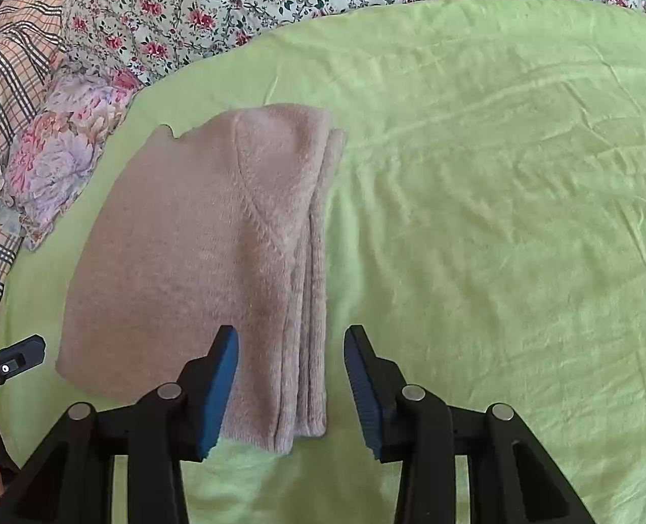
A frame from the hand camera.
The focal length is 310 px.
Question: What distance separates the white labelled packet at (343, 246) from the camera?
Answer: I can't spot any white labelled packet.

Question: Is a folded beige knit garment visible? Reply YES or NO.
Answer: YES

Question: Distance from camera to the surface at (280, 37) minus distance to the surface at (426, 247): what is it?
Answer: Just about 7.4 inches.

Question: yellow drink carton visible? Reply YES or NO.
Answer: NO

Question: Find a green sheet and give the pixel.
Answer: (495, 222)

